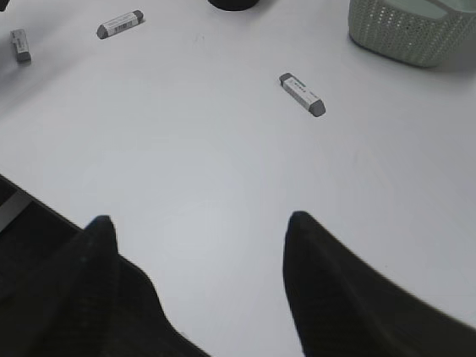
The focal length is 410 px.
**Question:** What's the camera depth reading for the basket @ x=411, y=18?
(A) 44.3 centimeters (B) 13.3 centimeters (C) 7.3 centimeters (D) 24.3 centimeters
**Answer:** (A)

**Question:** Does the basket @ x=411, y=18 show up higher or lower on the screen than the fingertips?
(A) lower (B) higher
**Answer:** (B)

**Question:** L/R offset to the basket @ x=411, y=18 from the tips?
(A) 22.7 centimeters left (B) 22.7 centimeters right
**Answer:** (B)

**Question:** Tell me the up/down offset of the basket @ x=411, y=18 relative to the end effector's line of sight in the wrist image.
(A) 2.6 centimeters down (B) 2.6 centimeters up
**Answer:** (B)

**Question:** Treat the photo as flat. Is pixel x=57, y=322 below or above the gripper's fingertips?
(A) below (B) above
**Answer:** (A)

